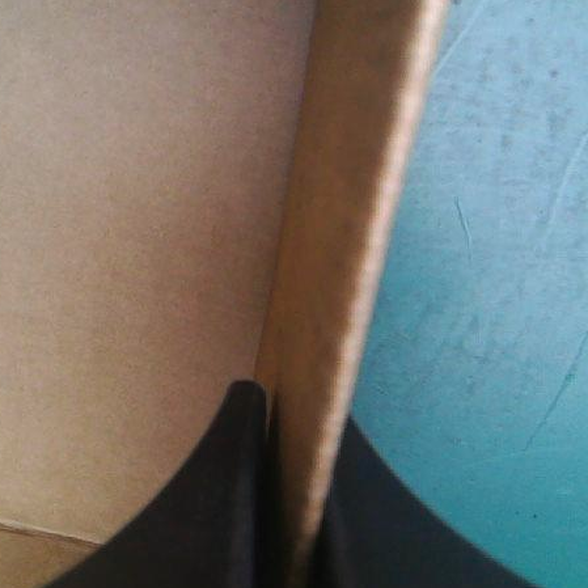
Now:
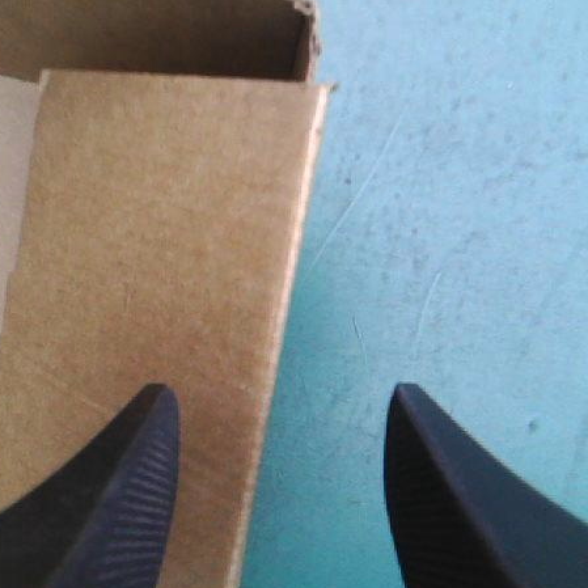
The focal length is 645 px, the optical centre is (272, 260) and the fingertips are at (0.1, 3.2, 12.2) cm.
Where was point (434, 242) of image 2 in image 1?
[581, 90]
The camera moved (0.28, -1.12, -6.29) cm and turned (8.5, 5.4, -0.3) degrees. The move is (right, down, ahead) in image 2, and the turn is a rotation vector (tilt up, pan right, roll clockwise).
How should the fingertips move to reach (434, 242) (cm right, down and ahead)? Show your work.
Match in image 1: (581, 90)
Lens distortion: small
Without the rotation = (581, 90) rotated by (-8.5, -5.4, 0.3) degrees = (503, 195)
Disparity in x = 503 − 434 = 69 px
Pixels from centre = 503 − 272 = 231 px
Depth = (focal length × move right − pixels from centre × move ahead) / disparity = (645 × 0.28 − 231 × (-6.29)) / 69 = (180.6 − (-1452.99)) / 69 = 1633.59 / 69 = 23.7 cm
Right of the camera = (x − centre x) × depth / focal length = (434 − 272) × 23.7 / 645 = 6.0 cm
Down from the camera = (y − centre y) × depth / focal length = (242 − 260) × 23.7 / 645 = -0.7 cm
From the fingertips = (right, down, depth) − fingertips = (6.0, -0.7, 23.7) − (0.1, 3.2, 12.2) = (5.9, -3.9, 11.5) cm
Between the fingers? no
